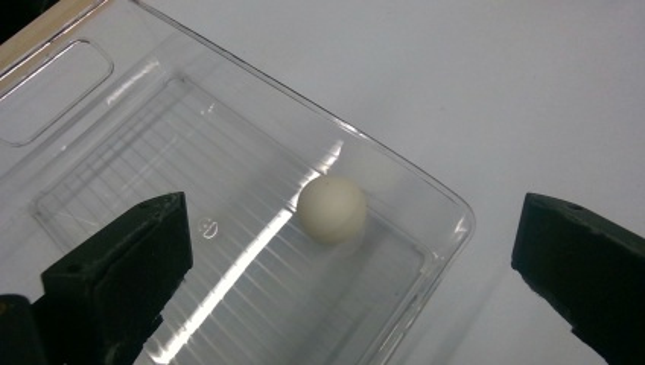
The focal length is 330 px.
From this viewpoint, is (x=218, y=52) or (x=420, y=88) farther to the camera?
(x=218, y=52)

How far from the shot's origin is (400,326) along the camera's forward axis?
186mm

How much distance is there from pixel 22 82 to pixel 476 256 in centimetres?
39.8

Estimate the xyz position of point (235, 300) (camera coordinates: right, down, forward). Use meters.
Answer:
(-0.052, 0.073, 0.201)

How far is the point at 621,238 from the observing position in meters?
0.064

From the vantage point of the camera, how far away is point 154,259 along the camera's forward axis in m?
0.070

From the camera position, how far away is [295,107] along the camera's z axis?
0.823ft

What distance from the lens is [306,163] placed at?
0.757 ft

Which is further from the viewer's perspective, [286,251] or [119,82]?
[119,82]

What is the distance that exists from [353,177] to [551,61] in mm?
172

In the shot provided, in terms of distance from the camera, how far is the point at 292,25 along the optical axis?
28.4 centimetres

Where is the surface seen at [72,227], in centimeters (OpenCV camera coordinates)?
(-17.7, 3.3, 23.3)

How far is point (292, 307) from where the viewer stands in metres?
0.196

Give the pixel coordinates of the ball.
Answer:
(330,209)

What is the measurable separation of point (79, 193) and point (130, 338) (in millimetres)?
232

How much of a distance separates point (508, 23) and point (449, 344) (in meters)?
0.242

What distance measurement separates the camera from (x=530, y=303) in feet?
0.601

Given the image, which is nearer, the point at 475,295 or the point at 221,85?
the point at 475,295
